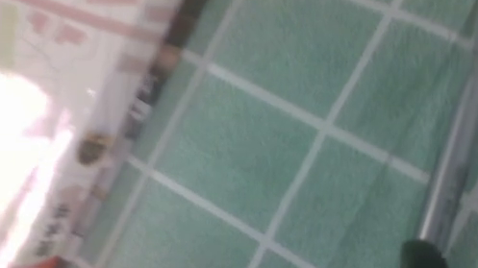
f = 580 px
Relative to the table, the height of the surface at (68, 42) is 1.5cm.
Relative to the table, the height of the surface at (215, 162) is 0.0cm.
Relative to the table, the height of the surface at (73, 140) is 1.6cm.
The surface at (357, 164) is 0.0cm above the table.
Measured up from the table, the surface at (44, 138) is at 1.6cm.
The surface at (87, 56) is 1.6cm above the table.
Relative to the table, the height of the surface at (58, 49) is 1.5cm.
